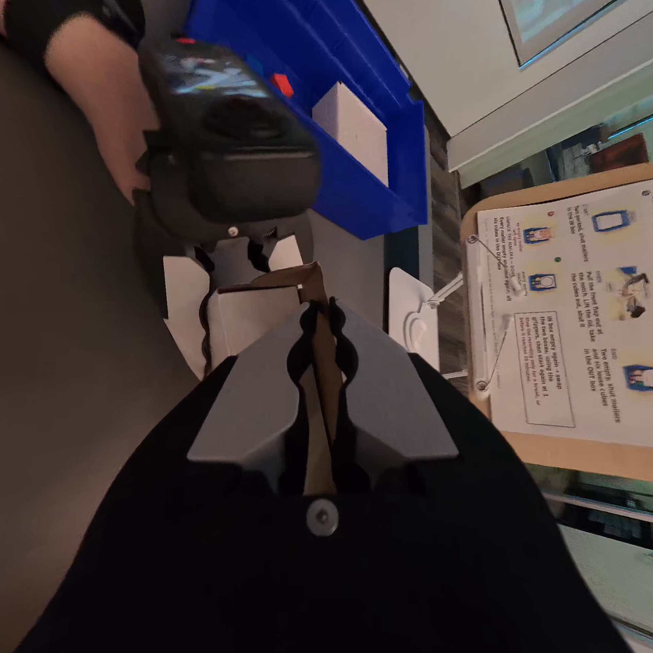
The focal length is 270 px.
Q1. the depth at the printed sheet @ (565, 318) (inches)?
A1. 12 inches.

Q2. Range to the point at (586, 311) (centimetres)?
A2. 30 centimetres.

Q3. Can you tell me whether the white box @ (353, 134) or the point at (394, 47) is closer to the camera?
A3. The white box @ (353, 134).

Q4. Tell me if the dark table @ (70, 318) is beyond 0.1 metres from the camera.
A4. Yes.

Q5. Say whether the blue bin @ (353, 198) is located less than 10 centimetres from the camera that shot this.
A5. No.

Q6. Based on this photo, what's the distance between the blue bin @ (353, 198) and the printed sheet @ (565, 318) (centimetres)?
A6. 28 centimetres.

